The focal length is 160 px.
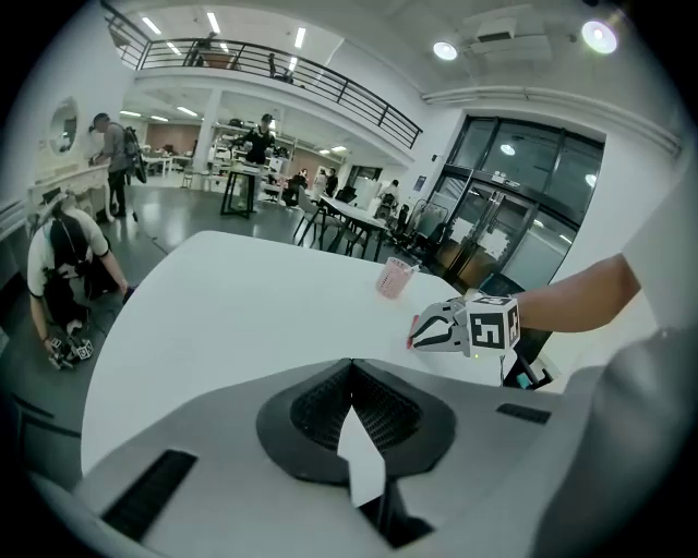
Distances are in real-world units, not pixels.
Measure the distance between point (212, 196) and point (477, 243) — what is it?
5.876 meters

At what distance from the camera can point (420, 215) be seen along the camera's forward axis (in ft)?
13.648

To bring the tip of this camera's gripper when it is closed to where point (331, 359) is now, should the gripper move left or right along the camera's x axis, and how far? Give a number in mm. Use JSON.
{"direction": "left", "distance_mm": 39}

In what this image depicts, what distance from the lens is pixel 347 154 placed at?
17.183 feet

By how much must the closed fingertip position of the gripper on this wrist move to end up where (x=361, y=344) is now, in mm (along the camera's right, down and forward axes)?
(14, 74, 189)

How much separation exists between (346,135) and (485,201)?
4006mm

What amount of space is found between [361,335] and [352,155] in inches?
265.78

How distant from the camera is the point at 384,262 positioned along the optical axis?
319.9 centimetres

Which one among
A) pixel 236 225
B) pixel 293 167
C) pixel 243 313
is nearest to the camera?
pixel 243 313

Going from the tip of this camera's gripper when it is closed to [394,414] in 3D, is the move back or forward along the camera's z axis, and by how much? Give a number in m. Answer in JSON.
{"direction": "back", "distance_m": 0.050}

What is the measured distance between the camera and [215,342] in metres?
0.187

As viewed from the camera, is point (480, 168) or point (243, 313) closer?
point (243, 313)

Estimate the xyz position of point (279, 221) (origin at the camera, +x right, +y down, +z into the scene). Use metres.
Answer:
(-1.326, -1.057, 2.889)

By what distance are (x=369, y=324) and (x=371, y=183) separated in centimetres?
582.8

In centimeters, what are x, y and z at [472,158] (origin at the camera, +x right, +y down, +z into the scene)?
(316.8, -308.6, 311.8)

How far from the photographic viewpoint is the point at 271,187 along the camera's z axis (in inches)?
156.30

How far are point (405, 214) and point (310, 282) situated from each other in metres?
4.133

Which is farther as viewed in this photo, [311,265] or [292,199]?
[292,199]

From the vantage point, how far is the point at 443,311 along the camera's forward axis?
276 mm

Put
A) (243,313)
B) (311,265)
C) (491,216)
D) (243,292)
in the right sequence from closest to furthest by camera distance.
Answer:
(243,313) < (243,292) < (311,265) < (491,216)

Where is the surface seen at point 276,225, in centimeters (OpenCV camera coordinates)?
(-129.2, -92.6, 268.7)

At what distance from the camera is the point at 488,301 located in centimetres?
20.4

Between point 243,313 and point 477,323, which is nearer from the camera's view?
point 477,323

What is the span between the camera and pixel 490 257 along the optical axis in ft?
9.305

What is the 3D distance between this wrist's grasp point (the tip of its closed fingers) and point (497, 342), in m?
0.206

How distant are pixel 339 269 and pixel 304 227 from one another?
2.848 m

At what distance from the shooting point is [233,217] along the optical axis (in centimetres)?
230.4
